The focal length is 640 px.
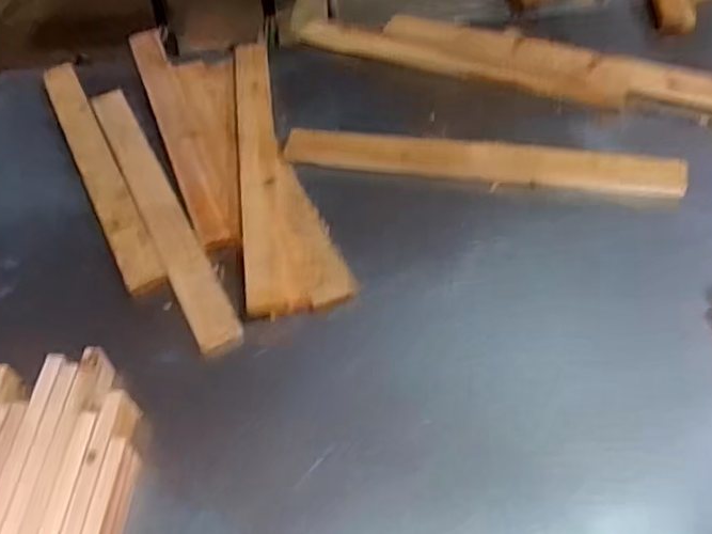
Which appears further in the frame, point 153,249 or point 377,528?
point 153,249

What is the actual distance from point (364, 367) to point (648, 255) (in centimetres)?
37.1

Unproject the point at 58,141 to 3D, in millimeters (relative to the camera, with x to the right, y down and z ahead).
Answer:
(-436, -184, 915)

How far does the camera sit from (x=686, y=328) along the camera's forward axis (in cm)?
71.3

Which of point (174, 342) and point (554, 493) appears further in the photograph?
point (174, 342)

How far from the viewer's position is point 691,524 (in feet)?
1.912

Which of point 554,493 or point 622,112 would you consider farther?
point 622,112

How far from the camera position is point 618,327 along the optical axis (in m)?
0.732

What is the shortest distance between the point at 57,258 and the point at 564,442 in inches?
24.73

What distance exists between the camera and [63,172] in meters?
0.875

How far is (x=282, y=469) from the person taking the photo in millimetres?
620

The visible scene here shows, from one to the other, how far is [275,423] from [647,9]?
0.948m

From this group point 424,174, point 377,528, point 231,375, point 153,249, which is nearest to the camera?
point 377,528

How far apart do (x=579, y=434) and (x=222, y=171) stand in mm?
544

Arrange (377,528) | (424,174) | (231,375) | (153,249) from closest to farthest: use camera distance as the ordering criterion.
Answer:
(377,528), (231,375), (153,249), (424,174)

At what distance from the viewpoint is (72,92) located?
990mm

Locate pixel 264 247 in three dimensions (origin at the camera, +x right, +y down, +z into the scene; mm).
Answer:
(-109, -23, 754)

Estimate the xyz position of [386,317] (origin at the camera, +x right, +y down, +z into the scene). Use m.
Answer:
(0.036, 0.060, 0.759)

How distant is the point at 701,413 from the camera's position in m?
0.646

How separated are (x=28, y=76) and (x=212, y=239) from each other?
20.06 inches

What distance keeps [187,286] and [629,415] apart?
49.6cm

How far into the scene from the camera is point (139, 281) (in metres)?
0.755

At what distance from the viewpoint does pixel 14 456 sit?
59.0 centimetres
